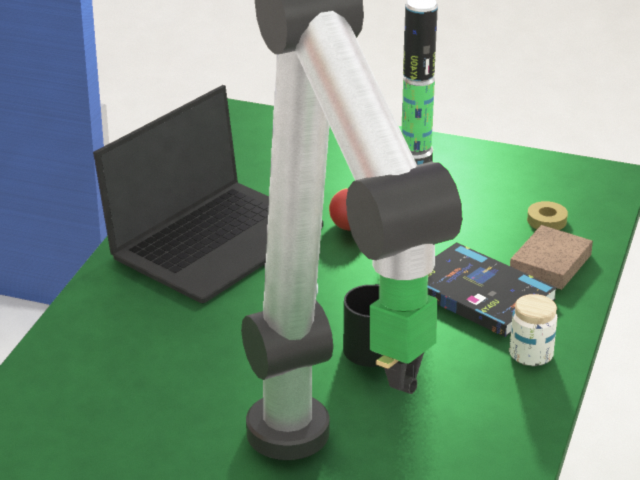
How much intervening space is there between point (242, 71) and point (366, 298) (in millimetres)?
2712

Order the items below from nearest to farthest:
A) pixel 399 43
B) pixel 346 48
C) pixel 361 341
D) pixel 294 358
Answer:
pixel 346 48
pixel 294 358
pixel 361 341
pixel 399 43

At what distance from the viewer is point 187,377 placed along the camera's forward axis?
7.983 feet

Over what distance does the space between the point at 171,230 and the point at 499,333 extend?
2.015 ft

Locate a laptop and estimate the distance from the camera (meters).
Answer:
(183,201), 2.801 meters

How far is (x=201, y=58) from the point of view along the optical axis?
518.5 centimetres

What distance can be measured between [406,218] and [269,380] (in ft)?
1.85

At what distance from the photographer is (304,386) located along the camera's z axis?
224.0cm

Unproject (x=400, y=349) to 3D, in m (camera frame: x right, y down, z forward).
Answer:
(0.093, 0.126, 1.832)

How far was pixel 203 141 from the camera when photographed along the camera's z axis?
9.195ft

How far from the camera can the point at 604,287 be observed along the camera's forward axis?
2.64 metres

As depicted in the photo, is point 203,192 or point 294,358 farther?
point 203,192

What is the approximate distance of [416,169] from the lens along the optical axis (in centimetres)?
177.9

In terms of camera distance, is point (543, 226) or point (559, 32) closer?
point (543, 226)

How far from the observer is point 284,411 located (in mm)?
2252

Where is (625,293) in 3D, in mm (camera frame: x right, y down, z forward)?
(782, 137, 4063)

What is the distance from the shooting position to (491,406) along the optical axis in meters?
2.38

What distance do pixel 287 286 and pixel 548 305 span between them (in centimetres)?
50.5
